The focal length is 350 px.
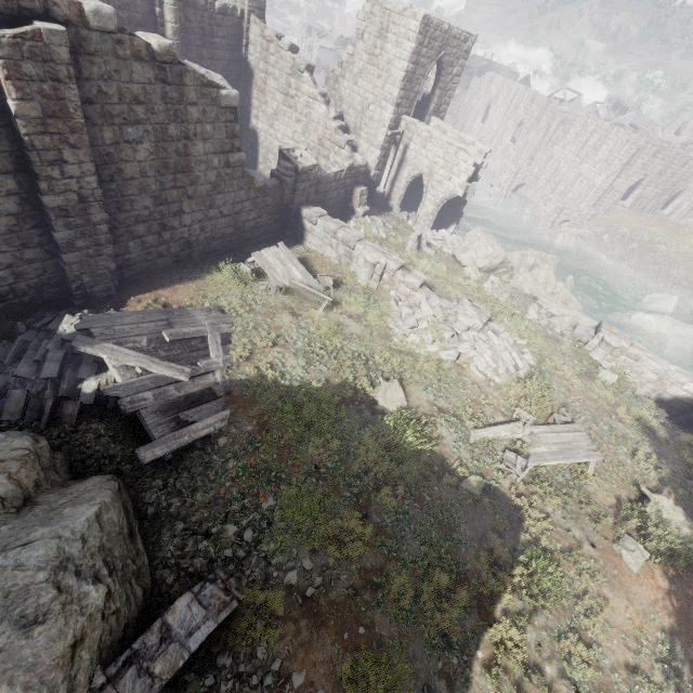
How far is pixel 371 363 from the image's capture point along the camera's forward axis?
11703mm

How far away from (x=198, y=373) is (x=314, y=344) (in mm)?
3902

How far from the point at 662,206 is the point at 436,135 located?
37.8 metres

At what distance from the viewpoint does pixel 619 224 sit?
38.0 m

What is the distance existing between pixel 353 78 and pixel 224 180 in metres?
15.0

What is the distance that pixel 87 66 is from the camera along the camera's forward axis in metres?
7.94

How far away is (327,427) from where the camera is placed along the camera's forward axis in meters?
9.46

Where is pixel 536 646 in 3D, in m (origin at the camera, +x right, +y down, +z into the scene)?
(3.71, 5.86, 6.76)

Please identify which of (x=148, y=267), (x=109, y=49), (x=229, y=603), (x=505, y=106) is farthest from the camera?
(x=505, y=106)

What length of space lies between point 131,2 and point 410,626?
24241mm

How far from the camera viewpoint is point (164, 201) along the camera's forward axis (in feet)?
37.2

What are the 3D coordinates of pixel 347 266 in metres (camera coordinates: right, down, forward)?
(0.02, -3.66, 15.94)

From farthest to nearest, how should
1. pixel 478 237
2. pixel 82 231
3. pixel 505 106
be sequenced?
pixel 505 106 > pixel 478 237 > pixel 82 231

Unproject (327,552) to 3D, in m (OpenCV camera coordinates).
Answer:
(-0.40, 4.30, 7.23)

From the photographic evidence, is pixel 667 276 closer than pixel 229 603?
No

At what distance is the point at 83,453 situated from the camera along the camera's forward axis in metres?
7.62

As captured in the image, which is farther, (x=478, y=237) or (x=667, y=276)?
(x=667, y=276)

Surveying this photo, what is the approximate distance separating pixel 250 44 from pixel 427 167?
12.1m

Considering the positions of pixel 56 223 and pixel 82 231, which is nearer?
pixel 56 223

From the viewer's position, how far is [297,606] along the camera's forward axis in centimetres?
645

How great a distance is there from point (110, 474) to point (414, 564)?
21.4 feet

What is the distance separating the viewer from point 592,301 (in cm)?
2816

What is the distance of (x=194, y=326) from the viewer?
1037 cm
